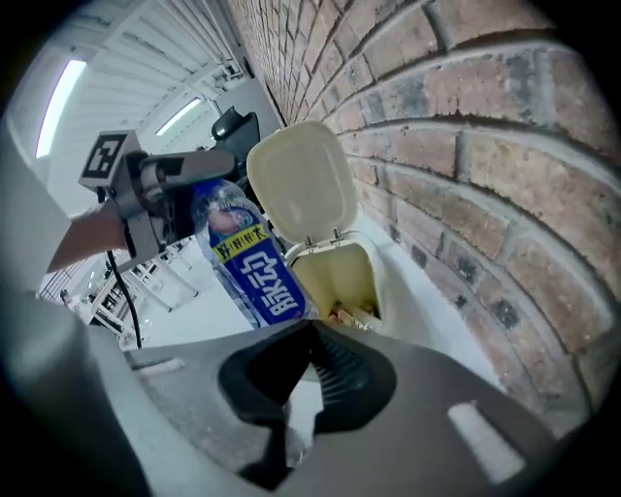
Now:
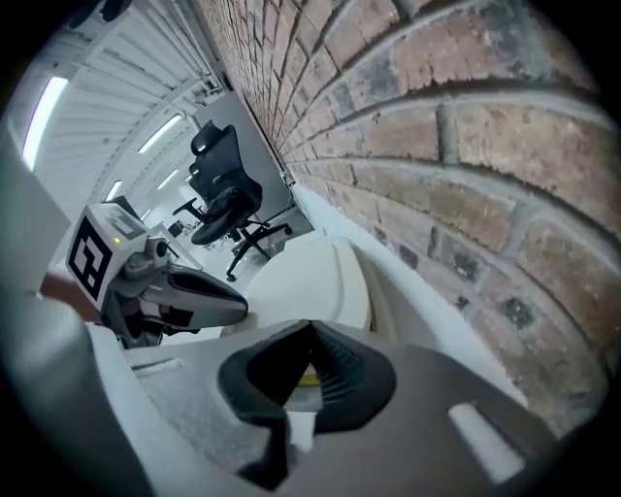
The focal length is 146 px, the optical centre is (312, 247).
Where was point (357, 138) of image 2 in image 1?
[384, 144]
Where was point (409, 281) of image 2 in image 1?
[417, 279]
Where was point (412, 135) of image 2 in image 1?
[434, 152]
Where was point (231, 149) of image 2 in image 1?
[252, 136]
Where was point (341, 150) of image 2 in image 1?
[366, 152]
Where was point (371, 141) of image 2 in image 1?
[397, 149]
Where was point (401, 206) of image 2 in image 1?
[417, 210]
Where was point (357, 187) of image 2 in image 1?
[378, 188]
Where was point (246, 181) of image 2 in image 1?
hidden
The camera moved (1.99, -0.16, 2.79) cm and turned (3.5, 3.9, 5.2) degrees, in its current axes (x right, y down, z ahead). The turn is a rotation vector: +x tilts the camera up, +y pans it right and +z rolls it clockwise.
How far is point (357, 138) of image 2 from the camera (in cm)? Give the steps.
In image 1: (384, 144)
Lens distortion: too large to triangulate
Depth ≈ 17.8 cm
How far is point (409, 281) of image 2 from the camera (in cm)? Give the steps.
In image 1: (417, 279)
Lens distortion: too large to triangulate
Depth ≈ 21.8 cm
